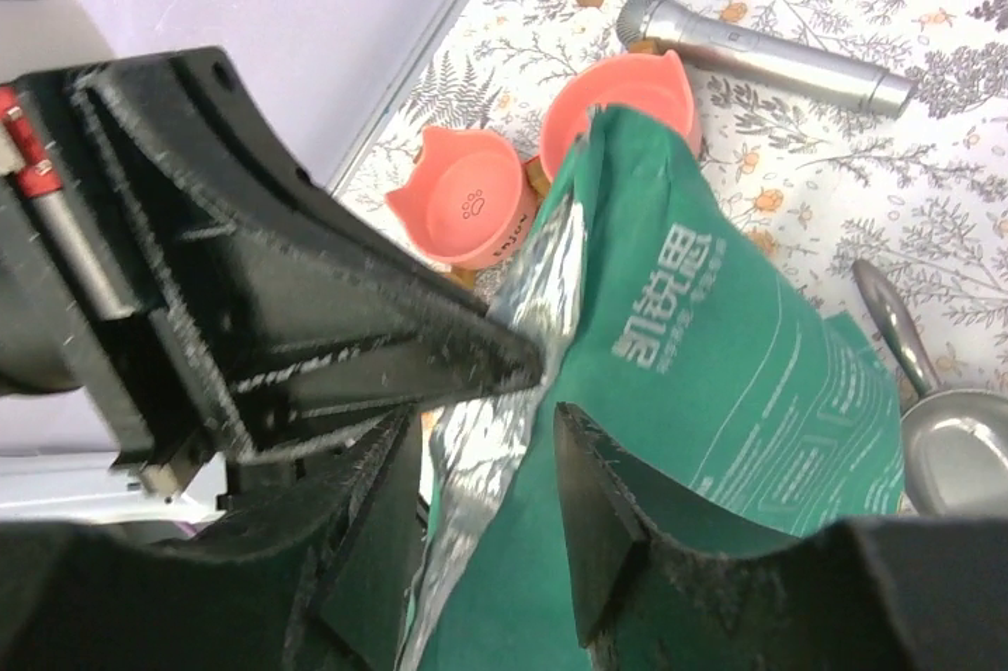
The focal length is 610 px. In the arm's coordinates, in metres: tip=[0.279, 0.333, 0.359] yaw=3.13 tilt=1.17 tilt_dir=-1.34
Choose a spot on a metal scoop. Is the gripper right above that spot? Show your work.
Metal scoop: at (986, 466)
Where the gripper would land: (528, 423)
Error right in the picture ≈ 0.150 m
Error up in the picture ≈ -0.007 m
Picture right, in the arm's axes = (cos(yaw), sin(yaw)) = (cos(3.13), sin(3.13)) = (-1.000, 0.012)
Picture up, in the arm's axes = (-sin(yaw), cos(yaw)) = (-0.012, -1.000)
Move = error right × picture right + error up × picture up = 0.150 × (-1.000, 0.012) + (-0.007) × (-0.012, -1.000) = (-0.150, 0.009) m
Goal = tip + move = (0.279, 0.333) + (-0.150, 0.009) = (0.129, 0.342) m
Distance to move = √((-0.150)² + 0.009²) = 0.150 m
Lined up (within 0.02 m)? 0.150 ≥ 0.02, so no
